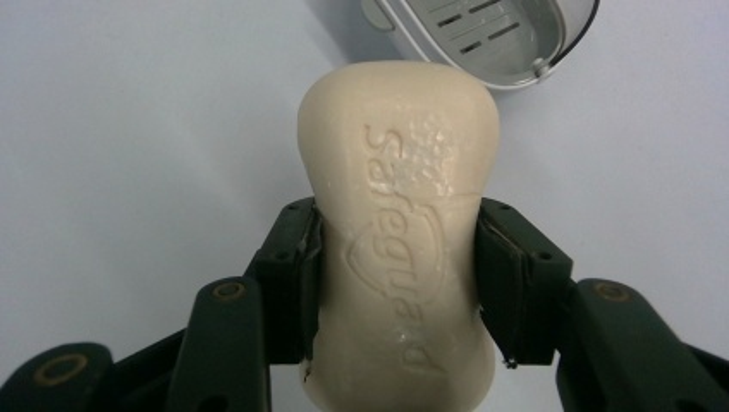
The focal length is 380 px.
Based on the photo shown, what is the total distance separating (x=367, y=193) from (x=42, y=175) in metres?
0.189

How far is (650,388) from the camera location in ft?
0.152

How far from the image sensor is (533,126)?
217 millimetres

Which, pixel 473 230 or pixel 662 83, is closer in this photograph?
pixel 473 230

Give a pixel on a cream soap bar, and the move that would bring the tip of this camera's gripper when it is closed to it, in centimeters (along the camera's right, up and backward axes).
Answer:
(396,232), offset (-0.2, 0.1, 3.3)

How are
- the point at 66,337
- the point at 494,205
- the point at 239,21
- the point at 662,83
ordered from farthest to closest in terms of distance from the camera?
the point at 662,83
the point at 239,21
the point at 66,337
the point at 494,205

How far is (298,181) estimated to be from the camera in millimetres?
197

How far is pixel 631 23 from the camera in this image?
23.3 centimetres

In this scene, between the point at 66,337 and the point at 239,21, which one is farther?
the point at 239,21

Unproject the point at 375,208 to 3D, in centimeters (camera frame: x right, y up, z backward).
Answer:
(0.2, -0.1, -7.9)

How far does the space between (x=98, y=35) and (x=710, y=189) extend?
1.182 feet

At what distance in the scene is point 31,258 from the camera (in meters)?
0.177

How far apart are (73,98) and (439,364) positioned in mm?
214

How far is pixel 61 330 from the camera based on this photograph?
6.92 inches

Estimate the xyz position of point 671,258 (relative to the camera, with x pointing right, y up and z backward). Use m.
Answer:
(0.182, -0.031, -0.219)

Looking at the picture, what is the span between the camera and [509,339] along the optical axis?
0.244ft

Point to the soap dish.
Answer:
(490,40)

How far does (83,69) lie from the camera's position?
7.45 inches

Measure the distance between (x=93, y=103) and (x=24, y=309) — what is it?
0.342 ft
